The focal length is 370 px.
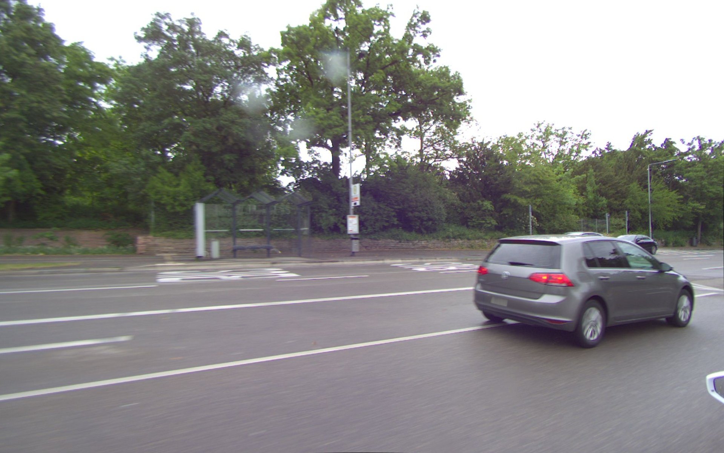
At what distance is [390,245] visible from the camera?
25.3 meters

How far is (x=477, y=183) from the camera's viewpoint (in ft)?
102

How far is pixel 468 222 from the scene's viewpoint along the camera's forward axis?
3018cm

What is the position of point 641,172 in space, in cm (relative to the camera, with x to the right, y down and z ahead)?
(3104, -609, 4160)

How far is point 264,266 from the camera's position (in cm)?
1380

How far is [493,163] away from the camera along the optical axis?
31051 millimetres

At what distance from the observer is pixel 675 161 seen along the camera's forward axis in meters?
41.1

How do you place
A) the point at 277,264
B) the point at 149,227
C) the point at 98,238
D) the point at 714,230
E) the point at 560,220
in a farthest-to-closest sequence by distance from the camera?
the point at 714,230, the point at 560,220, the point at 98,238, the point at 149,227, the point at 277,264

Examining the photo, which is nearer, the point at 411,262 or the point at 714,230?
the point at 411,262

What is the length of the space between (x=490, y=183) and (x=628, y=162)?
23.7 m

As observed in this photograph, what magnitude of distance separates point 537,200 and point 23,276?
1257 inches

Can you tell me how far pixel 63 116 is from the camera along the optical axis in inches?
714

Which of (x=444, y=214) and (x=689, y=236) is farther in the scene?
(x=689, y=236)

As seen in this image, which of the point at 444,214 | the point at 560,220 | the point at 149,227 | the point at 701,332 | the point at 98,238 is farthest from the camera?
the point at 560,220

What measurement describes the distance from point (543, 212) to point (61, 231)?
118ft

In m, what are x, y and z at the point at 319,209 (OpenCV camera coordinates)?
(-2.92, -1.21, 23.84)

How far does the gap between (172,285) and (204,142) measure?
1238 centimetres

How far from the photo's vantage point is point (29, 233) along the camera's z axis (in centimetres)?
1934

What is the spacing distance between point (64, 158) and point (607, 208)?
46096mm

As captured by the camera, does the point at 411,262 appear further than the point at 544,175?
No

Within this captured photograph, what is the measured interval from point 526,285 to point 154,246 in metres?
19.1

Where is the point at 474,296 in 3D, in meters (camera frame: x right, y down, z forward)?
(1.28, 0.76, 4.35)

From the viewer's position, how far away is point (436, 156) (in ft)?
125
